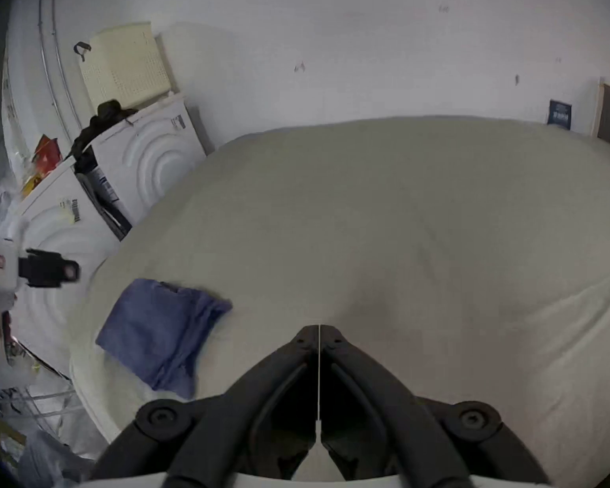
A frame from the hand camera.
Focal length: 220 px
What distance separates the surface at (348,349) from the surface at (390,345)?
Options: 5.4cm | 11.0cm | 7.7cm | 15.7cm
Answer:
15.7cm
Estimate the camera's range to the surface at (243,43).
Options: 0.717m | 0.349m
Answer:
0.717m
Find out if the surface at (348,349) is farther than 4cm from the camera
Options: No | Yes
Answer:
Yes
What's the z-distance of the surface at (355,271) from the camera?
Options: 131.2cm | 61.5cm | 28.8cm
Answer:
28.8cm
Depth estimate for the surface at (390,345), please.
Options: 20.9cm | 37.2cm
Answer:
20.9cm
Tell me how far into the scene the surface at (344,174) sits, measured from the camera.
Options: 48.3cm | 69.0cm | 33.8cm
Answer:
48.3cm
